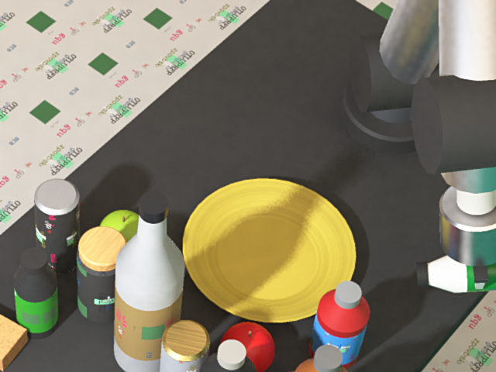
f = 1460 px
### Is the camera more than 1 m away from the plate at (x=267, y=249)?
yes

### Find the distance between the bottle at (x=146, y=288) and the camera. Use meters.
about 1.6 m

### Which object, the spot at pixel (x=143, y=331) or the spot at pixel (x=51, y=109), has more distance to the camera?
the spot at pixel (x=51, y=109)

### What distance separates the spot at pixel (x=365, y=106) from the camera (meters)?
about 1.9 m

### does the spot at pixel (x=15, y=214) sit closer to the lens than the jar at (x=98, y=272) does
no

### Depth estimate for the spot at pixel (x=43, y=339), please. Use meters.
about 1.7 m

### What's the depth of the spot at pixel (x=44, y=129) in this frame (meters)?
about 3.0 m

